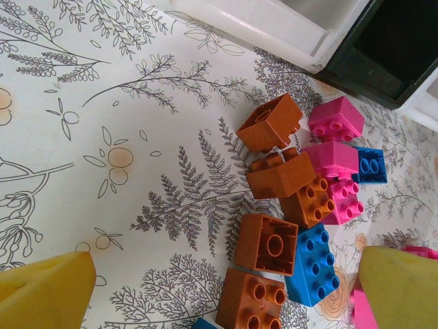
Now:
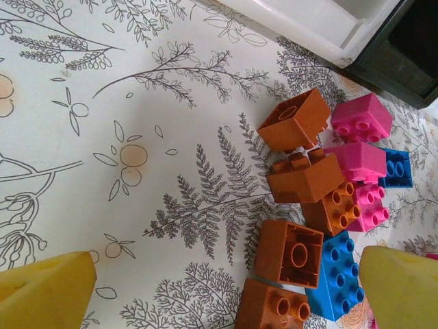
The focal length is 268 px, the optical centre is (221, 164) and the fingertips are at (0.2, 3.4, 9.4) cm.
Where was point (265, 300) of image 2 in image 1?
[243, 287]
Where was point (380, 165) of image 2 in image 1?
[353, 162]
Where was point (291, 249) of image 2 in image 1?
[267, 239]
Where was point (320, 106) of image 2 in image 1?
[292, 109]
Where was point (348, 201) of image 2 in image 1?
[323, 196]
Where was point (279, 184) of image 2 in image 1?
[256, 181]
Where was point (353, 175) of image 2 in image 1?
[327, 171]
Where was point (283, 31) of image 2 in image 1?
[256, 42]
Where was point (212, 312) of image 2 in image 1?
[196, 299]
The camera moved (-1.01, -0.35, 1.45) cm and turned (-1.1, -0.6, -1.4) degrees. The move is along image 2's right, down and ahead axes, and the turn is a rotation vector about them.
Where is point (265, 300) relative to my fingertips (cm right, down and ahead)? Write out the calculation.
Same point in image 1: (243, 287)
Lens distortion: small
Corrected for the turn = (243, 287) rotated by (1.1, 0.6, 1.4) degrees = (243, 281)
Shift in x = 243 - 265 = -22 px
Pixels from centre = 243 - 221 = 22 px
Depth = (focal length × move right - pixels from centre × move ahead) / shift = (268 × (-1.01) - 22 × 1.45) / (-22) = (-270.68 - 31.9) / (-22) = -302.58 / (-22) = 13.8 cm
Right of the camera = (x - centre x) × depth / focal length = (265 - 221) × 13.8 / 268 = 2.3 cm
Down from the camera = (y - centre y) × depth / focal length = (300 - 164) × 13.8 / 268 = 7.0 cm
From the fingertips = (right, down, depth) - fingertips = (2.3, 7.0, 13.8) - (0.2, 3.4, 9.4) = (2.1, 3.6, 4.4) cm
If I closed now, would that point be between the fingertips? no
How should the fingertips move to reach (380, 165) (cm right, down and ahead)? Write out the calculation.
Same point in image 1: (353, 162)
Lens distortion: small, but the point shifts too little to triangulate reliably
Depth ≈ 18.8 cm
Right of the camera ≈ 11.3 cm
Down from the camera ≈ 0.0 cm
From the fingertips = (right, down, depth) - fingertips = (11.3, 0.0, 18.8) - (0.2, 3.4, 9.4) = (11.1, -3.4, 9.4) cm
If I closed now, would that point be between the fingertips? no
